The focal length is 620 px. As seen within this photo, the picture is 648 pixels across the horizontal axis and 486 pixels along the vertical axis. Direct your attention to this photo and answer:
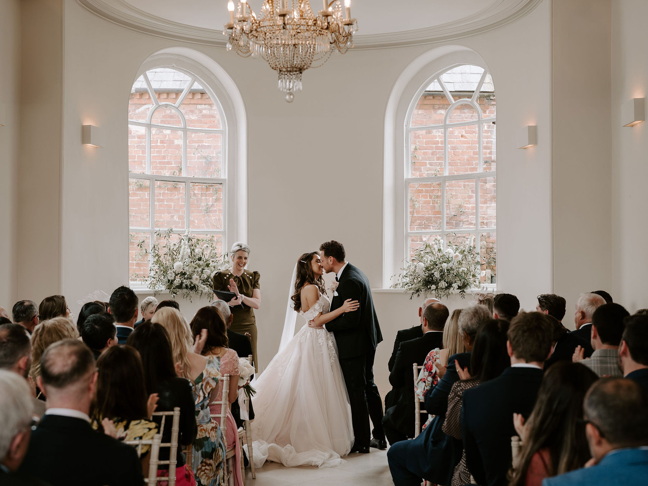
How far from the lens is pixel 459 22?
723 centimetres

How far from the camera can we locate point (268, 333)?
778 cm

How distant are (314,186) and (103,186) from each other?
253 cm

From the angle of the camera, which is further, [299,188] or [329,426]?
[299,188]

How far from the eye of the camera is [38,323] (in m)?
4.21

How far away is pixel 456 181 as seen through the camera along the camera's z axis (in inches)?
312

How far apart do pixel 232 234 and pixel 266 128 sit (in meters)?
1.44

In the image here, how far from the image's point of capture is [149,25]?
715cm

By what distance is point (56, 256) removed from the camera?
19.5ft

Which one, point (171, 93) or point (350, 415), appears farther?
point (171, 93)

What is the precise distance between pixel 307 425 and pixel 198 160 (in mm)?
4304

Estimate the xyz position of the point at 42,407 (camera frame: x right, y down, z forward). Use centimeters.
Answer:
(-121, 71, 267)

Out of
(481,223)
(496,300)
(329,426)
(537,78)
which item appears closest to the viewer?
(496,300)

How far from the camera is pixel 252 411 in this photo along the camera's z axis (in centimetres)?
457

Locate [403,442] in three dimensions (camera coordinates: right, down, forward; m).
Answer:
(0.45, 1.12, 3.51)

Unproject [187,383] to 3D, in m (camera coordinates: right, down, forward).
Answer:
(-0.59, 0.61, 2.71)

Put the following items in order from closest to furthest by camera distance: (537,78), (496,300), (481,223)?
(496,300)
(537,78)
(481,223)

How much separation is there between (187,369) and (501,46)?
551 cm

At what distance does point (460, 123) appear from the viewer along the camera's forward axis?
7875 mm

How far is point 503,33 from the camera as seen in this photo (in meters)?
6.98

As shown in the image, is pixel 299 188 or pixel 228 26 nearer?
pixel 228 26

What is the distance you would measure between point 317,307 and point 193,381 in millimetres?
2240

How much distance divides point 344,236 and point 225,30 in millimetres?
3622
